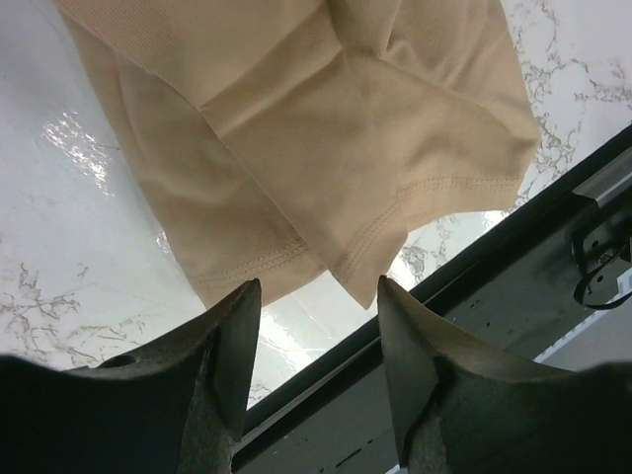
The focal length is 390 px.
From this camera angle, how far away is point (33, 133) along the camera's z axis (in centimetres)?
14.3

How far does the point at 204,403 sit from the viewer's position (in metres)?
0.079

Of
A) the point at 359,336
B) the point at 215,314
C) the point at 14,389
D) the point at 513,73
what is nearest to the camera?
the point at 14,389

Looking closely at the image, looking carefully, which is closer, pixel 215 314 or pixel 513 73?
pixel 215 314

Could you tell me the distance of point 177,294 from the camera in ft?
0.633

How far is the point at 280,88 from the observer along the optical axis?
14.5 cm

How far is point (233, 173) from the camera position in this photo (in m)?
0.153

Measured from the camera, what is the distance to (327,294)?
0.226m

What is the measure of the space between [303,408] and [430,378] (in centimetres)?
21.1

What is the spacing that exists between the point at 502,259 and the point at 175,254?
0.217 m

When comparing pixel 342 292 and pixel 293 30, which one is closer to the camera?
pixel 293 30

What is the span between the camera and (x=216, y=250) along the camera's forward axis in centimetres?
16.5

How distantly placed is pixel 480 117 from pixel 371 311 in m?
0.128

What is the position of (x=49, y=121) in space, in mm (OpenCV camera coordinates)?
(-102, -44, 144)

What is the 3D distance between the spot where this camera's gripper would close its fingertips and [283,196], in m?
0.038

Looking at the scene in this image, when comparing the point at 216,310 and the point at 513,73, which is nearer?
the point at 216,310

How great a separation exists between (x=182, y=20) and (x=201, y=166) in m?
0.052

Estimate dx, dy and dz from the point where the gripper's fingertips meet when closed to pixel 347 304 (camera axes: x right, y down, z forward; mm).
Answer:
(17, 21, 85)

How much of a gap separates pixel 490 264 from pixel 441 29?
175 millimetres

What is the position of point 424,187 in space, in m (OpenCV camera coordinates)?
(0.055, -0.028, 0.207)

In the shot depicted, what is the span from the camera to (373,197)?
0.169 metres

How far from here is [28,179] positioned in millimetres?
149

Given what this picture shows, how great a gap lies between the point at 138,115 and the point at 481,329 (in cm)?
26.4

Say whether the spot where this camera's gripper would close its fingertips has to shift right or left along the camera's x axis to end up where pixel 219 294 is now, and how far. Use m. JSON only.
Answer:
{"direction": "left", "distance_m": 0.044}

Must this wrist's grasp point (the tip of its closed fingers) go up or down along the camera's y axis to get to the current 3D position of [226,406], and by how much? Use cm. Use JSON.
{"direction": "down", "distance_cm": 2.3}

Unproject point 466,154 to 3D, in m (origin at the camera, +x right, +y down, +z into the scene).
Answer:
(0.075, -0.044, 0.200)

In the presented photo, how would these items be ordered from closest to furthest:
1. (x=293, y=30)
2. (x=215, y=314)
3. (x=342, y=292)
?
(x=215, y=314)
(x=293, y=30)
(x=342, y=292)
